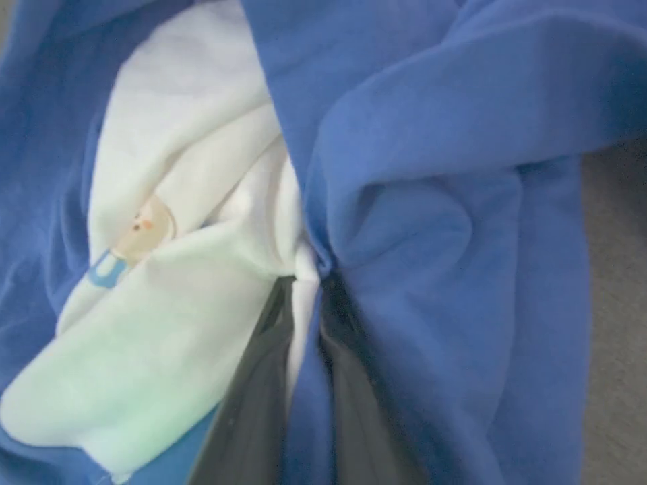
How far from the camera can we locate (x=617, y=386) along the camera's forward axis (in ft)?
0.372

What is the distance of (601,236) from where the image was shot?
0.405 feet

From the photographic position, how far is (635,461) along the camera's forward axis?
0.356ft

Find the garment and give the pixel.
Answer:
(443, 222)

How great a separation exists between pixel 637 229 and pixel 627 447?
0.078m

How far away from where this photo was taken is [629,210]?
125 millimetres

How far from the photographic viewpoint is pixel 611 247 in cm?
12.2

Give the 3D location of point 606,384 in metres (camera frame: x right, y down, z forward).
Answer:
(0.099, 0.050, 0.114)

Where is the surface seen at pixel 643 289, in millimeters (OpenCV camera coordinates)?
(118, 18, 118)

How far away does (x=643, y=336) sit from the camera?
11.5 cm

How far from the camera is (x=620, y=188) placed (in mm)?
125

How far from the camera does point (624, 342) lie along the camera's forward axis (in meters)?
0.116
